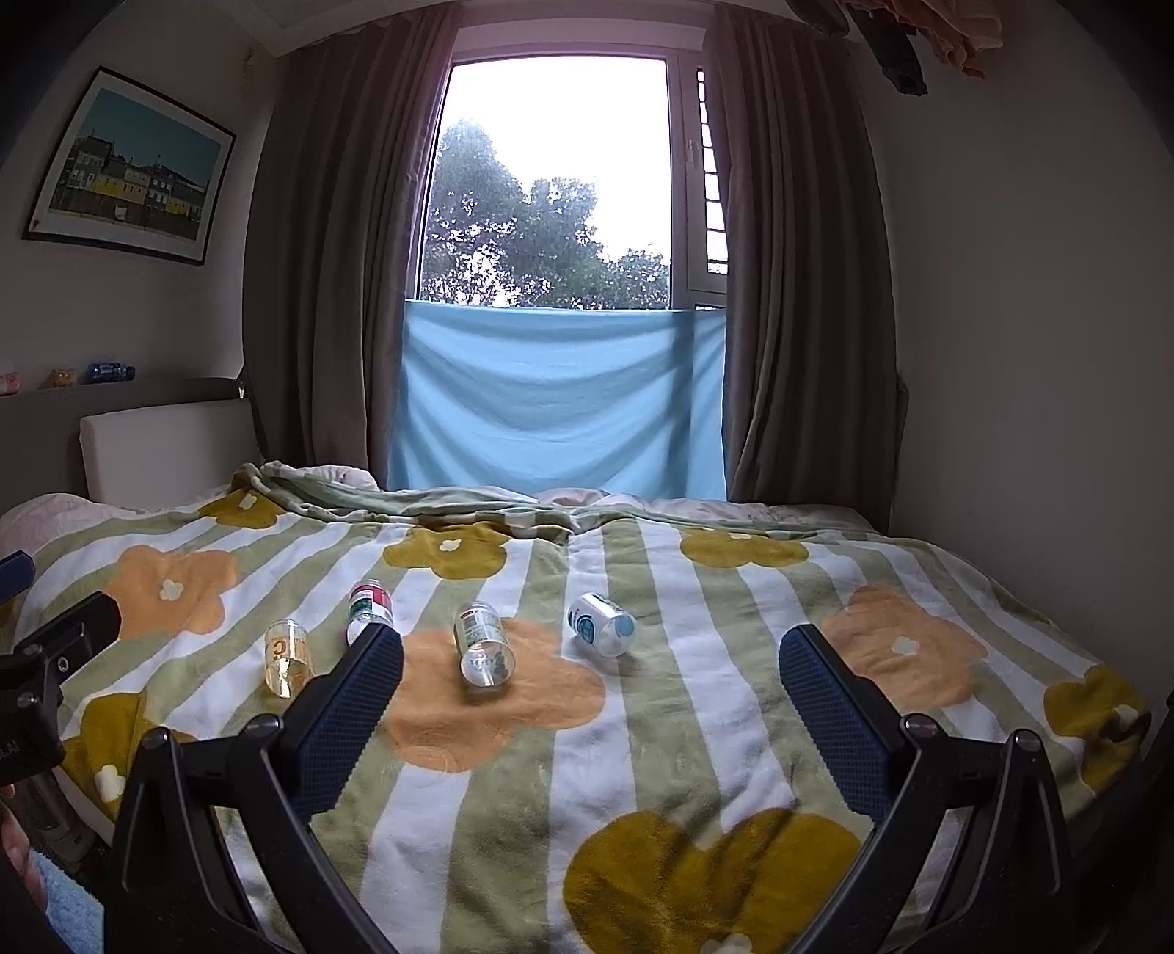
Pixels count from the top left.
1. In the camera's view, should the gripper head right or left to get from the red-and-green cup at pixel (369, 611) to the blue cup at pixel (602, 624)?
Right.
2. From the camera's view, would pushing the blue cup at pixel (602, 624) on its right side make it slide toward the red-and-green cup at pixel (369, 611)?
Yes.
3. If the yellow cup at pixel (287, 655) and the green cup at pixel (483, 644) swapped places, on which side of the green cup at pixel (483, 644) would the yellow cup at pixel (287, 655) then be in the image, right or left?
Right.
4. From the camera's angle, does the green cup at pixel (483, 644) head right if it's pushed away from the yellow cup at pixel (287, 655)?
Yes.
